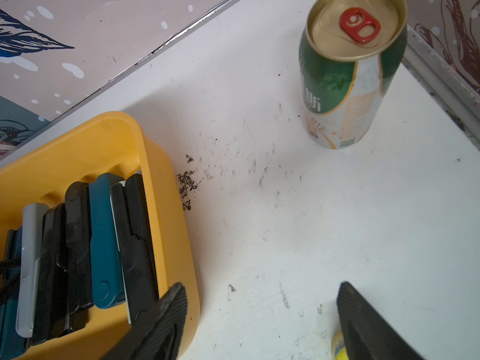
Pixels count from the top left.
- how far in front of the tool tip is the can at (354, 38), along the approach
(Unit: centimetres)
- Still 7.4 cm.
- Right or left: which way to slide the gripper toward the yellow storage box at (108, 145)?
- Confirmed: left.
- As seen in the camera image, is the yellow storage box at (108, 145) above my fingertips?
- Yes.
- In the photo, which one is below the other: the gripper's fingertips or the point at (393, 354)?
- The point at (393, 354) appears below the gripper's fingertips in the photo.
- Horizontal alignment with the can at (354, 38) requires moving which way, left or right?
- Pretty sure it's right.
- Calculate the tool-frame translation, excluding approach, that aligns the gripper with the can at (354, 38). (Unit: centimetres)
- Go 5.1 cm right and 10.3 cm up.
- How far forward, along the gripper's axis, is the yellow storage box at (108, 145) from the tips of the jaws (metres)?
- 0.163 m or so.
